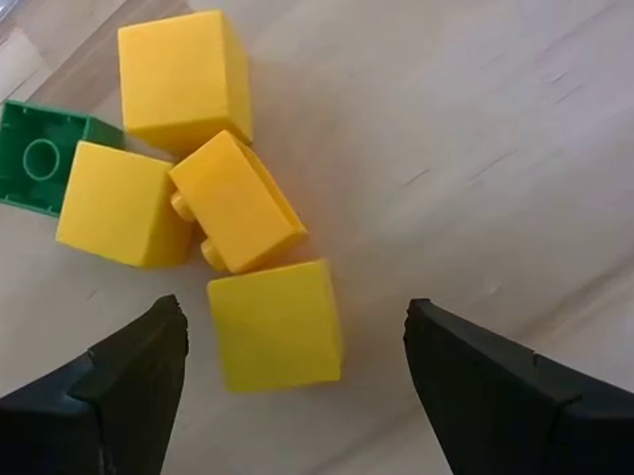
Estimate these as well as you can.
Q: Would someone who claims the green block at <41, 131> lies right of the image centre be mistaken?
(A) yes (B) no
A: (A) yes
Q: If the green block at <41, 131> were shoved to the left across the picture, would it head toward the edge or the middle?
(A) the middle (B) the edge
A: (B) the edge
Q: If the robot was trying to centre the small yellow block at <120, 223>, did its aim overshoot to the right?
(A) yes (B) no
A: (A) yes
